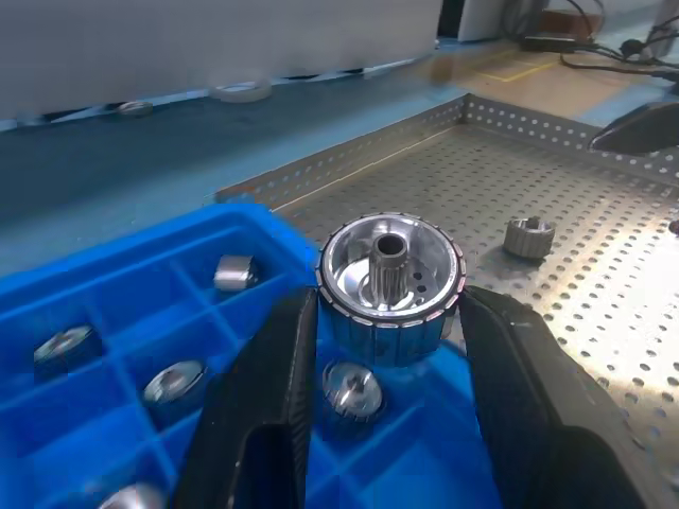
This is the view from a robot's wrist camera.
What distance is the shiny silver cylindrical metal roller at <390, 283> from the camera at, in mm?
103 mm
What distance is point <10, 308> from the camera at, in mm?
213 mm
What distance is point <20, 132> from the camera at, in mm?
513 mm
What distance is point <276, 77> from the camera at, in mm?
682 mm
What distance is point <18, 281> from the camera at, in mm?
215 mm
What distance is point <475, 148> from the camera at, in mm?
513 mm
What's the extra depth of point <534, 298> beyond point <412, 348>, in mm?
190 mm
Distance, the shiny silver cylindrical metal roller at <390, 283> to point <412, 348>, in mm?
17 mm
